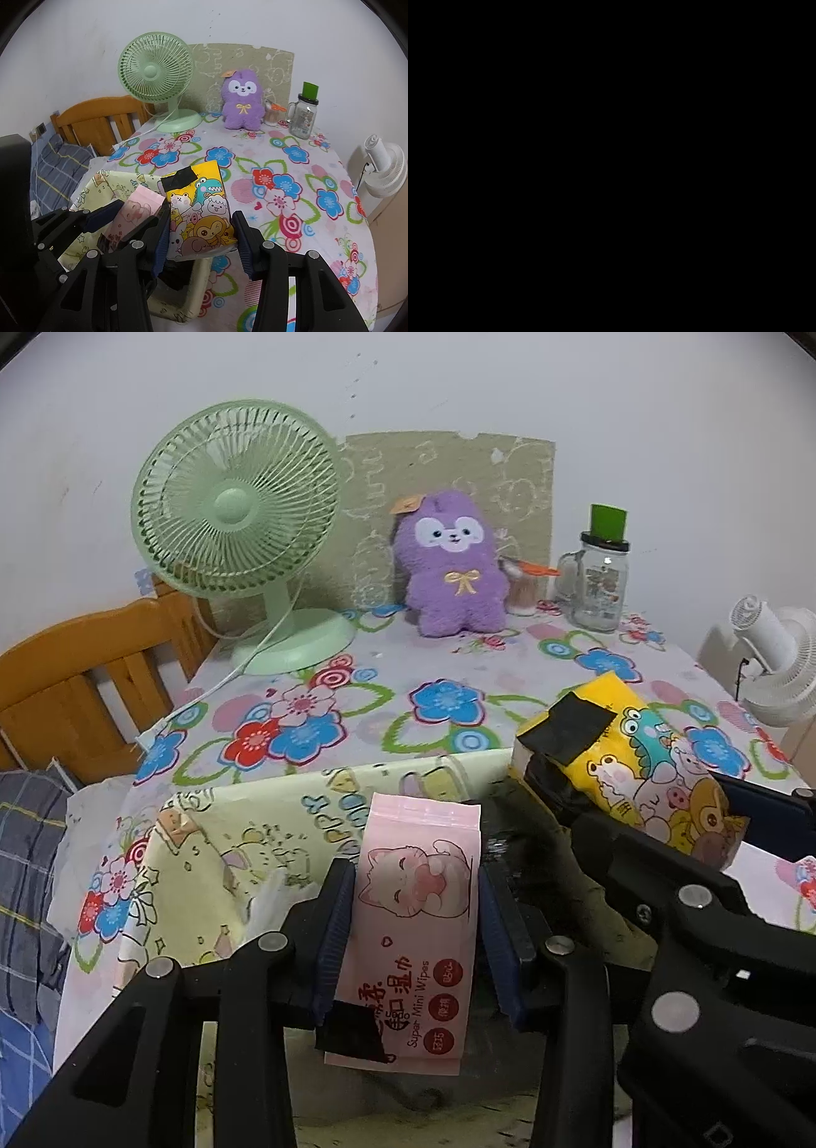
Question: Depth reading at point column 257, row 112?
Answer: 44.7 cm

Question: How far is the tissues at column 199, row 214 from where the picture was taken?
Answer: 10.4 cm

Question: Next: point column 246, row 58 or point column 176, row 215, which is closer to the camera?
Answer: point column 176, row 215

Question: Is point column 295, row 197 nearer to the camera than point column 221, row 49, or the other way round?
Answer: point column 295, row 197

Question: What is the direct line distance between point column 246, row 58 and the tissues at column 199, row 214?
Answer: 56.9 cm

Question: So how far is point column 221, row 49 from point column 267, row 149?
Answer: 39.4 cm

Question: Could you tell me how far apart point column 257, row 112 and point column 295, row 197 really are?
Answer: 29.6 cm

